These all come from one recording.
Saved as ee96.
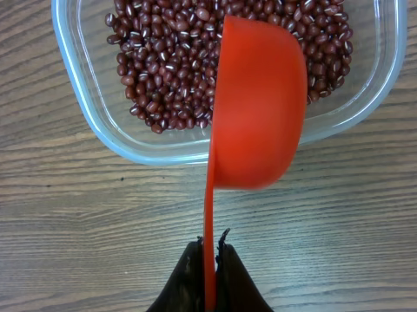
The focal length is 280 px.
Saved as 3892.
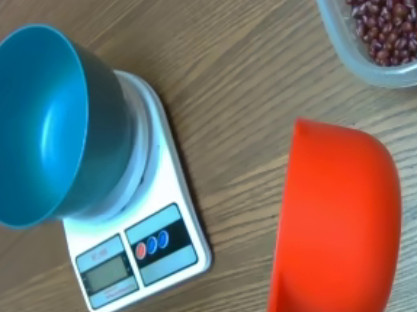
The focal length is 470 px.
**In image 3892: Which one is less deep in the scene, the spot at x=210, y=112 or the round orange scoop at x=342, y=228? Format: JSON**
{"answer": "round orange scoop at x=342, y=228"}

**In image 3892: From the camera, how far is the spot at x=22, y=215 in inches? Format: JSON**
{"answer_in": 17}

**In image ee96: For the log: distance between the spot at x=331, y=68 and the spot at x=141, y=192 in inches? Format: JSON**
{"answer_in": 7}

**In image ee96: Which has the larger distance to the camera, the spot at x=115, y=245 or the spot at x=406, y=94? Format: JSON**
{"answer": "spot at x=115, y=245"}

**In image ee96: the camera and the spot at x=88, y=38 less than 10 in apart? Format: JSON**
{"answer": true}

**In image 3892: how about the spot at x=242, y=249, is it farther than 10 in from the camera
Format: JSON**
{"answer": true}

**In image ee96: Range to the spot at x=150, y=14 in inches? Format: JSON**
{"answer_in": 7}

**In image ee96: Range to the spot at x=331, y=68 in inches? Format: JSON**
{"answer_in": 6}

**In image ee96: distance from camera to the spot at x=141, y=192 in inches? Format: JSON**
{"answer_in": 10}

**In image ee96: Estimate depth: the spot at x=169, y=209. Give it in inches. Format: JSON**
{"answer_in": 10}

